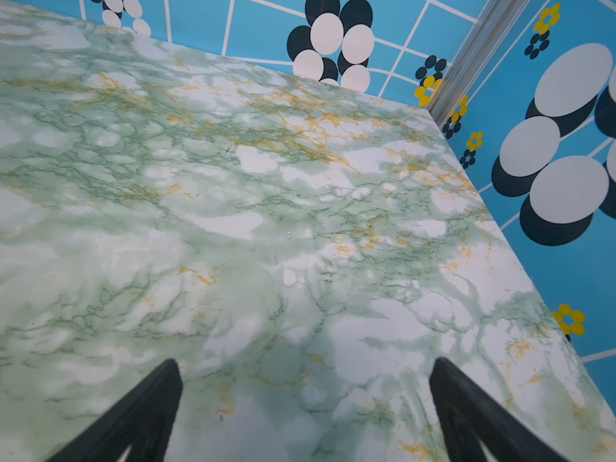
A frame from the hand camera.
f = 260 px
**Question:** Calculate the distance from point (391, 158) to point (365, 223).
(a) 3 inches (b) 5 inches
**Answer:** b

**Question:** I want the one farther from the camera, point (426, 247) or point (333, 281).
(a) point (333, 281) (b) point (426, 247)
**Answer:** b

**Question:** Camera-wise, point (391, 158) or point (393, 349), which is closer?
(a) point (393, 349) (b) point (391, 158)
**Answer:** a

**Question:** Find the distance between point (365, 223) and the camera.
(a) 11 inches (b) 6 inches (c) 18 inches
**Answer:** a

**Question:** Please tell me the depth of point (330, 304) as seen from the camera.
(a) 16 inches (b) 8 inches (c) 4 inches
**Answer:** b

